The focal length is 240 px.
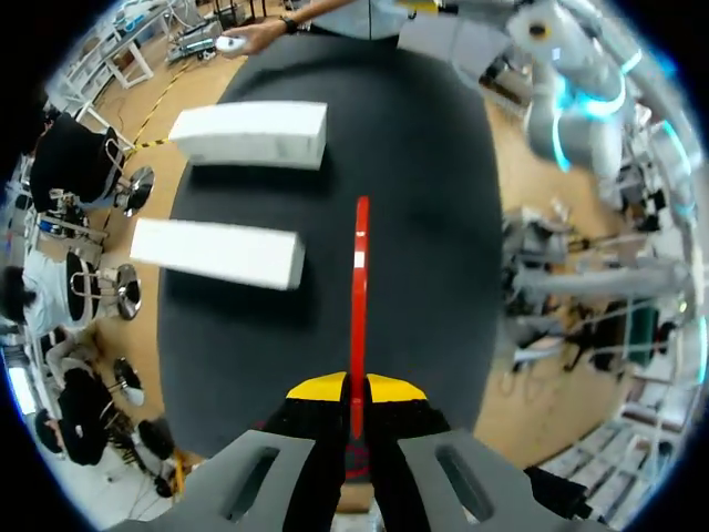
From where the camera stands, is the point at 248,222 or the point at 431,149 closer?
the point at 248,222

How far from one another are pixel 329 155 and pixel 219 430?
58.0cm

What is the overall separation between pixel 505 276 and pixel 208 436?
4.465ft

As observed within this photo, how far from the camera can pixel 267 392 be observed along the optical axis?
0.351 metres

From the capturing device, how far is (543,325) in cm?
90.4

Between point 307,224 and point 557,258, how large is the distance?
139.0 cm

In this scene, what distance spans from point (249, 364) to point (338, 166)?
38.2cm

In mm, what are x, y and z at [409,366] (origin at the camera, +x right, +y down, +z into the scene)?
(88, 163, 388)

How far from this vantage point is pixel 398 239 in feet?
1.311

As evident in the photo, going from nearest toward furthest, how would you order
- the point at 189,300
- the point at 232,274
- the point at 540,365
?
1. the point at 232,274
2. the point at 189,300
3. the point at 540,365

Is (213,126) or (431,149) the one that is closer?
(213,126)

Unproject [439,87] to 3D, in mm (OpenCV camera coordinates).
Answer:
(211, -497, 450)

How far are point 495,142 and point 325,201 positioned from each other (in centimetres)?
175.9

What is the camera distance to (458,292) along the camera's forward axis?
1.344 feet

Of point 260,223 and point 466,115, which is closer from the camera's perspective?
point 260,223

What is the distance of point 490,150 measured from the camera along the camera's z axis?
1.482 ft

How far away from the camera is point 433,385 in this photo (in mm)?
393

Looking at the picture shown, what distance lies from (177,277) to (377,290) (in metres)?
0.369

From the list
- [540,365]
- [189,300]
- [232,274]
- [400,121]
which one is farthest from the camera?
[540,365]

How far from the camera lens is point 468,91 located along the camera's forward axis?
46.6 centimetres

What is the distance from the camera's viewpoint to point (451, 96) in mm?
452

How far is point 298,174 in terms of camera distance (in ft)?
1.257

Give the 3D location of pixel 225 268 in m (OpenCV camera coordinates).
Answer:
(-0.163, -0.006, 0.253)
